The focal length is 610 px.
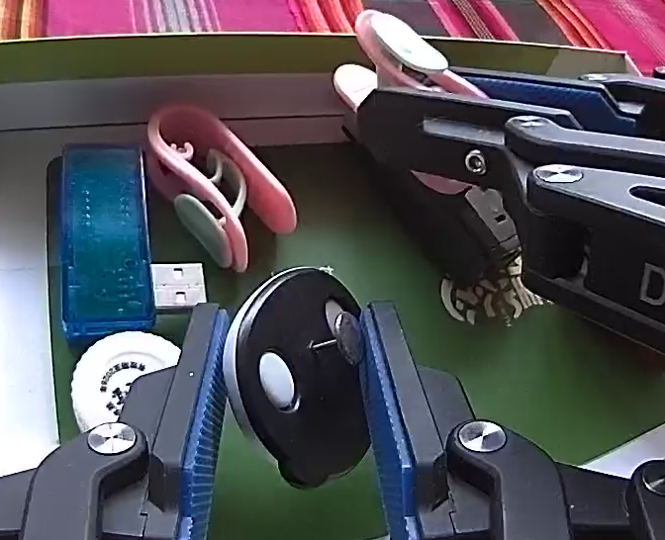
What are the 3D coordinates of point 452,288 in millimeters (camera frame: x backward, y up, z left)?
(-179, -6, -36)

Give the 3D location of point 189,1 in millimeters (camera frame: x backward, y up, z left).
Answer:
(-214, 103, 55)

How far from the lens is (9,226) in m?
0.148

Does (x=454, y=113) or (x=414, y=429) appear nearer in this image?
(x=414, y=429)

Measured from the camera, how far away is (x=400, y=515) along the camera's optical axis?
0.256ft

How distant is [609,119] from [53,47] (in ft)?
0.470

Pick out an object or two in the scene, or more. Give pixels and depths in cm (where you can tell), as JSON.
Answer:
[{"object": "black round disc", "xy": [291, 373], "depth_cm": 11.3}, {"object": "white round cap", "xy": [123, 378]}, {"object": "blue USB adapter", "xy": [105, 239], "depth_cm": 13.8}]

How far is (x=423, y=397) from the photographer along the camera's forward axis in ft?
0.306

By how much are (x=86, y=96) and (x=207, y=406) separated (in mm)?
108

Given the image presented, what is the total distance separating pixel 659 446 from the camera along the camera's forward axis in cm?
16.9

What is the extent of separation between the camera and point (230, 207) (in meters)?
0.151

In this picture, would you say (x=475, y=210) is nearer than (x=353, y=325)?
No

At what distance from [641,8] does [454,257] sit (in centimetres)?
28.2

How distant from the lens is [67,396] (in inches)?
5.21

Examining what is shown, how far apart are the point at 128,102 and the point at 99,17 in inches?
2.39

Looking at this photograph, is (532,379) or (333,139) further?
(333,139)

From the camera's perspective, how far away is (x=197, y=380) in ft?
0.314

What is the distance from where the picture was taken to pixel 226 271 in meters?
0.161
